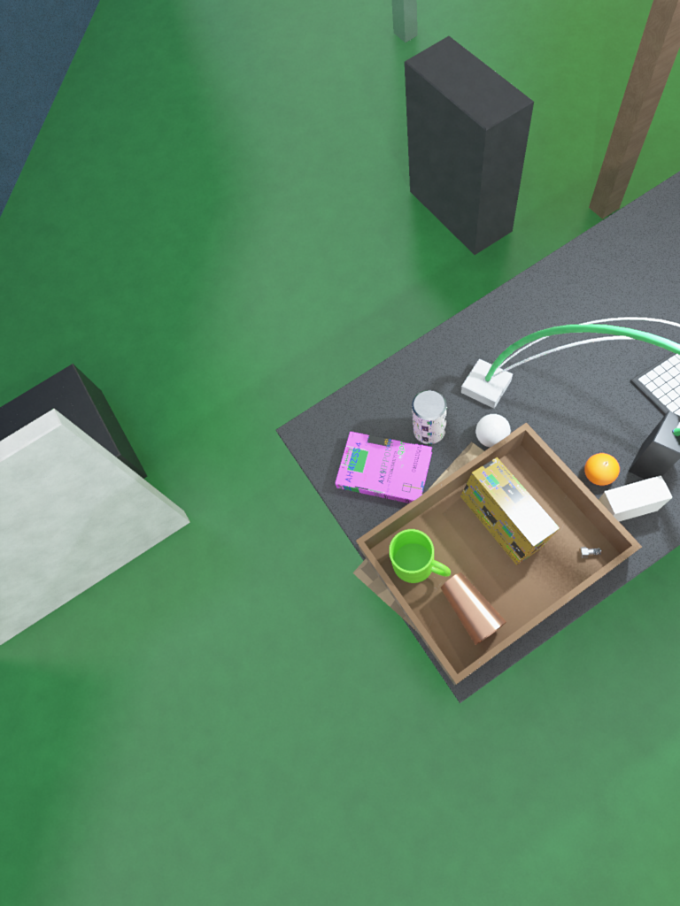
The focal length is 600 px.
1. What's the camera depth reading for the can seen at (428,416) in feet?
3.8 feet
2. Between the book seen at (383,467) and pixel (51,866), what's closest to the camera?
the book seen at (383,467)
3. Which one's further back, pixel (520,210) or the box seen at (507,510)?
pixel (520,210)
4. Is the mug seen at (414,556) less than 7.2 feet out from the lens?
yep
